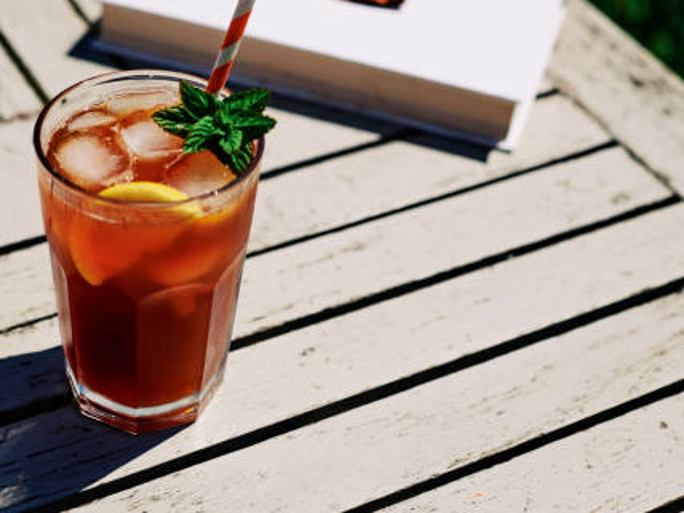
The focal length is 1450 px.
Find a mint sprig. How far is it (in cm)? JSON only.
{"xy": [218, 123], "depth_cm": 51.5}
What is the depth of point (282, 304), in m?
0.607
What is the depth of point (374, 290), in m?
0.616
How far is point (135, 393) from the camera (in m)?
0.556
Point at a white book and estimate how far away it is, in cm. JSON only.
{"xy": [358, 47], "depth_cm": 68.6}
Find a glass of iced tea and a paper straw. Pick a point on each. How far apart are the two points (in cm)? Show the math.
Glass of iced tea: pixel (139, 250), depth ≈ 50.6 cm
Paper straw: pixel (243, 10), depth ≈ 52.5 cm
Difference across the image ≈ 9.3 cm
Depth difference = 52.5 − 50.6 = 1.9 cm
Total distance = √(difference across the image² + depth difference²) = √(9.3² + 1.9²) = 9.5 cm
